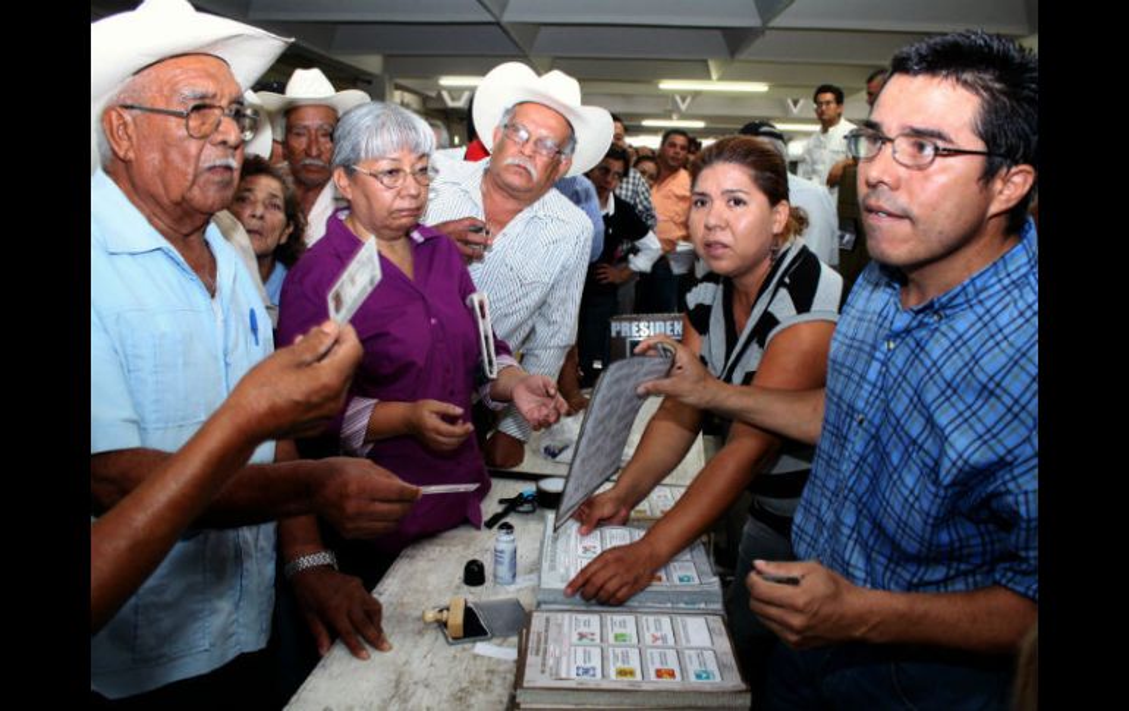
camera to the woman with gray hair and glasses at pixel (402,343) distance pls
(in m) Answer in a sentence.
From the lens, the woman with gray hair and glasses at pixel (402,343) is about 1.49 m away.
Looking at the picture, what's the actual width of the woman with gray hair and glasses at pixel (402,343), in m? Answer in a sentence.
The width across the woman with gray hair and glasses at pixel (402,343) works out to 0.42 m.
What is the longest measurement of the eyeglasses at pixel (903,148), in m? Answer in a sentence.
The maximum extent of the eyeglasses at pixel (903,148) is roughly 0.17 m.
How long is the ballot booklet at pixel (656,595) from one end to the other, in m? Answer in a sentence.
The actual length of the ballot booklet at pixel (656,595) is close to 0.25 m.
How much is the distance from the woman with gray hair and glasses at pixel (402,343) to the eyeglasses at pixel (903,148), in m? Answer in a sentence.
Between the woman with gray hair and glasses at pixel (402,343) and the eyeglasses at pixel (903,148), the distance is 0.78 m.
